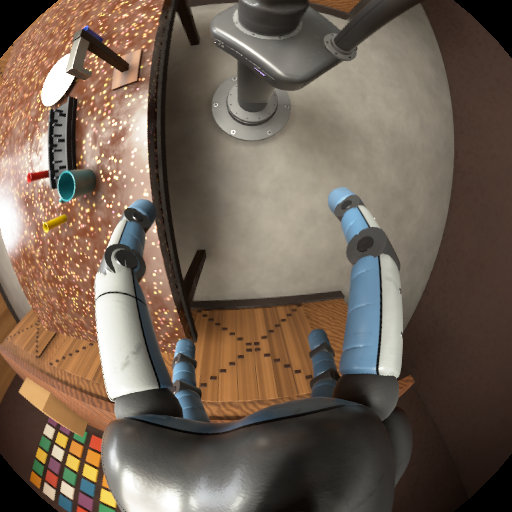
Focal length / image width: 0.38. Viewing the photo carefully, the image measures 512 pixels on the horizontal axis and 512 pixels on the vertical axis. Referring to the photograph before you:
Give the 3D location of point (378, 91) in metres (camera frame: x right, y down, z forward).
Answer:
(0.935, -1.255, 0.893)

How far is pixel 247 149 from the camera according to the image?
108.0 centimetres

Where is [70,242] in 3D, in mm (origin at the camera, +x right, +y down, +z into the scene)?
(-604, -44, 429)

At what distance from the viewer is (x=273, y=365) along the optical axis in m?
0.964

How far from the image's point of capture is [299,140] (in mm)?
1074

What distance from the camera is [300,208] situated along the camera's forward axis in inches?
50.05

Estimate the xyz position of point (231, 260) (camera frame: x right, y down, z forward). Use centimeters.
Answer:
(-17.6, 3.2, 139.2)

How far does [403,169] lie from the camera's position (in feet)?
3.851

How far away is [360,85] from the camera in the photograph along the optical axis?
2.895ft

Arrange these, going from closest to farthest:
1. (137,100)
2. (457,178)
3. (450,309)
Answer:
(137,100)
(457,178)
(450,309)

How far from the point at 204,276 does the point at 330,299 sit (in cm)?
103.9

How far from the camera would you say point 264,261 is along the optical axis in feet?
4.654

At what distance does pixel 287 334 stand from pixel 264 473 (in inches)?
50.16

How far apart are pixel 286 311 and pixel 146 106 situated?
1402mm

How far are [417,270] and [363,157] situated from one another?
143.3 centimetres

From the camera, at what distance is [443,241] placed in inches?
58.19

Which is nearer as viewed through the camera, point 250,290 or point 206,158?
point 206,158

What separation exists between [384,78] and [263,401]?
2347 millimetres

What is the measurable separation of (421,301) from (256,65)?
2.825 metres

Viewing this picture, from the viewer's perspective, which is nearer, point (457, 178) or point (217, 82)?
point (217, 82)

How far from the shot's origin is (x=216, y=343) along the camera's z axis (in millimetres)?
1112

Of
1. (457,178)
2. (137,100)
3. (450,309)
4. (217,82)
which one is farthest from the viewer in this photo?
(450,309)

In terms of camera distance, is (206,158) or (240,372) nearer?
(240,372)
